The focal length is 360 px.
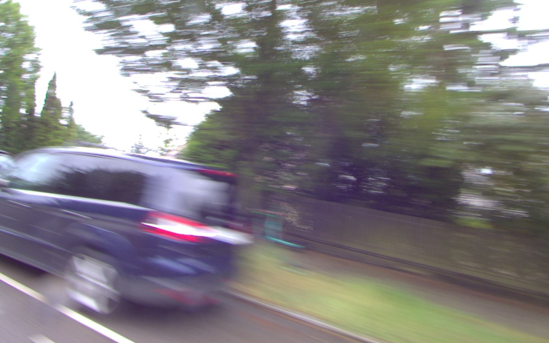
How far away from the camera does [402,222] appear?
341 inches

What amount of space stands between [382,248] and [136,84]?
25.7 feet

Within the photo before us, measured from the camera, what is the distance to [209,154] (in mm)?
11802

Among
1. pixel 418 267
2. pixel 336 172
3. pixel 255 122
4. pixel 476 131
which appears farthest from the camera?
pixel 336 172

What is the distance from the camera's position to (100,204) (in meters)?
3.77

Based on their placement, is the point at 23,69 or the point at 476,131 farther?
the point at 23,69

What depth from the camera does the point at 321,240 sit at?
9461mm

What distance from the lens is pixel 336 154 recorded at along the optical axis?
9511 millimetres

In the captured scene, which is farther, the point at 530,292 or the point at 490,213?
the point at 490,213

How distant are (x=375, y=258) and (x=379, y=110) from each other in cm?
339

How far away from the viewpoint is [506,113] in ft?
21.8

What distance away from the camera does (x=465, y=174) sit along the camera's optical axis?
28.0 ft

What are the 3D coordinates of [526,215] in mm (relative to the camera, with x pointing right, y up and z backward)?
(4932, -823, -7162)

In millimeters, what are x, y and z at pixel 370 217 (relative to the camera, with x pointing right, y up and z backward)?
(2387, -1108, -8996)

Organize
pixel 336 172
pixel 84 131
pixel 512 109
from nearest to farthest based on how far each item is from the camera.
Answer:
1. pixel 512 109
2. pixel 336 172
3. pixel 84 131

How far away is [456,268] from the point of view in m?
7.92

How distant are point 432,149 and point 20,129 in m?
18.3

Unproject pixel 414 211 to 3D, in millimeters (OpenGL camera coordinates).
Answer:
(3461, -941, -8980)

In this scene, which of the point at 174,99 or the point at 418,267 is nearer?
the point at 174,99

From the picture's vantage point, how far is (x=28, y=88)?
14538mm

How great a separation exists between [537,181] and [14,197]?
10.7 metres

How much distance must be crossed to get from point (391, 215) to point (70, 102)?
14519 mm

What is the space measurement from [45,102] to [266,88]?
50.0ft
